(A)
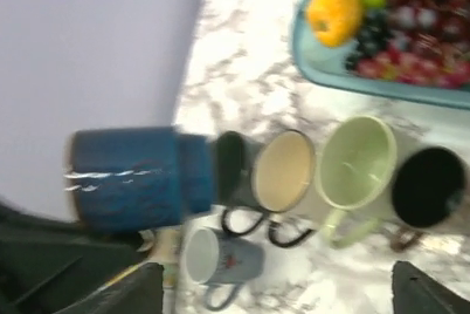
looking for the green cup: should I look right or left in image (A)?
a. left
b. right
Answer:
b
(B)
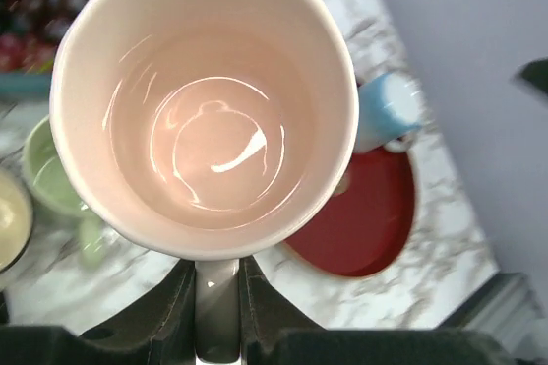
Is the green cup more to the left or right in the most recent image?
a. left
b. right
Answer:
a
